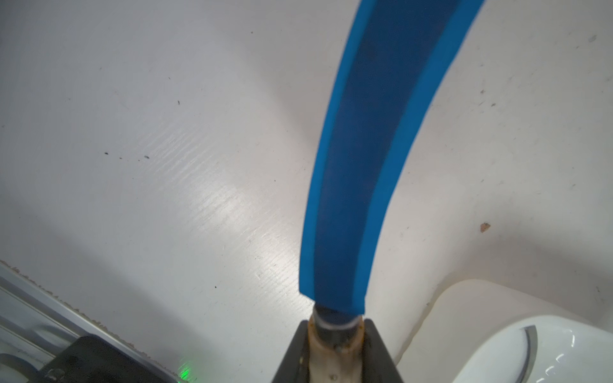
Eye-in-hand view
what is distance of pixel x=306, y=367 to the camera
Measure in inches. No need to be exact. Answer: 3 inches
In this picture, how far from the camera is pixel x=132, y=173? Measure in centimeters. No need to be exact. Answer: 16 centimeters
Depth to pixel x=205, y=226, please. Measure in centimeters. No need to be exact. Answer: 18 centimeters
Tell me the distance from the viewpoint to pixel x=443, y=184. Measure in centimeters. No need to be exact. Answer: 19 centimeters
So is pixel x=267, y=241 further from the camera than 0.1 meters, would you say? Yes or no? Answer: yes
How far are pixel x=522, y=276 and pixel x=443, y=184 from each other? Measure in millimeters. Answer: 146 millimeters
